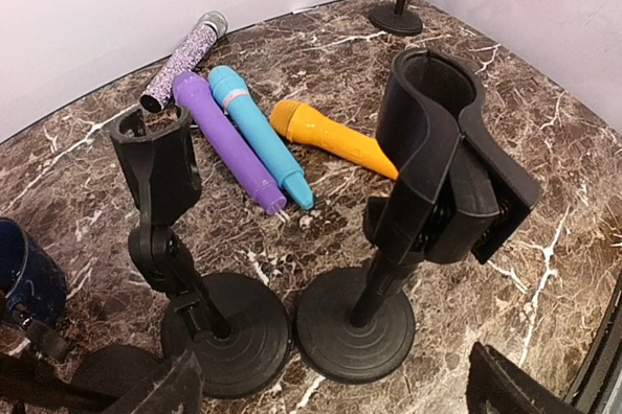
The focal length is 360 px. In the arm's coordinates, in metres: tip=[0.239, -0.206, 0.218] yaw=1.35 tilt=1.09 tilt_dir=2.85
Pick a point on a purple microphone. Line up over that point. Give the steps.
Purple microphone: at (192, 91)
Where the gripper would land: (301, 406)
Gap right in the picture ≈ -0.148 m
Gap up in the picture ≈ 0.330 m
Picture right, in the arm's axes = (cos(yaw), sin(yaw)) = (cos(1.35), sin(1.35)) = (0.219, 0.976)
Picture up, in the arm's axes = (-sin(yaw), cos(yaw)) = (-0.976, 0.219)
Move = gap right * picture right + gap up * picture up = -0.148 * (0.219, 0.976) + 0.330 * (-0.976, 0.219) = (-0.354, -0.072) m
New position = tip + move = (0.239, -0.206) + (-0.354, -0.072) = (-0.115, -0.278) m
Length of the move = sqrt((-0.354)^2 + (-0.072)^2) = 0.361 m
Lined up already (within 0.02 m)? 0.361 >= 0.02, so no
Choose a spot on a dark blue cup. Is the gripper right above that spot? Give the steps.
Dark blue cup: at (34, 285)
Where the gripper would land: (301, 406)
Gap right in the picture ≈ -0.232 m
Gap up in the picture ≈ 0.058 m
Picture right, in the arm's axes = (cos(yaw), sin(yaw)) = (cos(1.35), sin(1.35)) = (0.219, 0.976)
Picture up, in the arm's axes = (-sin(yaw), cos(yaw)) = (-0.976, 0.219)
Move = gap right * picture right + gap up * picture up = -0.232 * (0.219, 0.976) + 0.058 * (-0.976, 0.219) = (-0.107, -0.214) m
New position = tip + move = (0.239, -0.206) + (-0.107, -0.214) = (0.132, -0.420) m
Length of the move = sqrt((-0.107)^2 + (-0.214)^2) = 0.239 m
Lined up (within 0.02 m)? 0.239 >= 0.02, so no
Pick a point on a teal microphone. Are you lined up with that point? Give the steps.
Teal microphone: at (228, 87)
Where the gripper would land: (301, 406)
Gap right in the picture ≈ -0.103 m
Gap up in the picture ≈ 0.342 m
Picture right, in the arm's axes = (cos(yaw), sin(yaw)) = (cos(1.35), sin(1.35)) = (0.219, 0.976)
Picture up, in the arm's axes = (-sin(yaw), cos(yaw)) = (-0.976, 0.219)
Move = gap right * picture right + gap up * picture up = -0.103 * (0.219, 0.976) + 0.342 * (-0.976, 0.219) = (-0.356, -0.026) m
New position = tip + move = (0.239, -0.206) + (-0.356, -0.026) = (-0.117, -0.232) m
Length of the move = sqrt((-0.356)^2 + (-0.026)^2) = 0.357 m
Lined up (within 0.02 m)? 0.357 >= 0.02, so no
